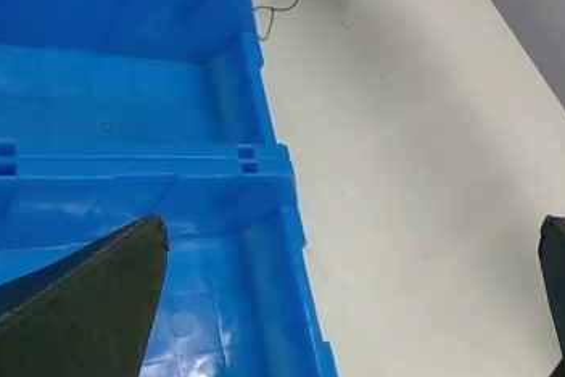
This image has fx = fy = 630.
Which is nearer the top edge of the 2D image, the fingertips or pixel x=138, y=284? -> The fingertips are closer to the top edge than pixel x=138, y=284.
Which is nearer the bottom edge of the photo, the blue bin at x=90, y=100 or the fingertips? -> The fingertips are closer to the bottom edge than the blue bin at x=90, y=100.
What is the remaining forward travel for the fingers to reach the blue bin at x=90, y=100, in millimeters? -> The blue bin at x=90, y=100 is 246 millimeters ahead.
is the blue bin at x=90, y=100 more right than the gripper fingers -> no
